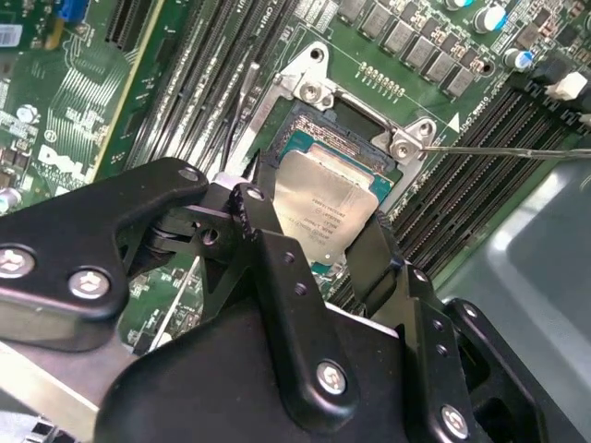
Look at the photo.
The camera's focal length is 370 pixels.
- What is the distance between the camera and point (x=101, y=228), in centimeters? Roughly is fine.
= 7
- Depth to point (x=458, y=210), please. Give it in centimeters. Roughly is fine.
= 17
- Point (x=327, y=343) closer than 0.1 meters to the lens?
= yes
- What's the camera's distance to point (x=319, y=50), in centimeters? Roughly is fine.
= 14
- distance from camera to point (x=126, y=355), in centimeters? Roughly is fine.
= 6
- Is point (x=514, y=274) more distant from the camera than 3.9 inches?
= yes
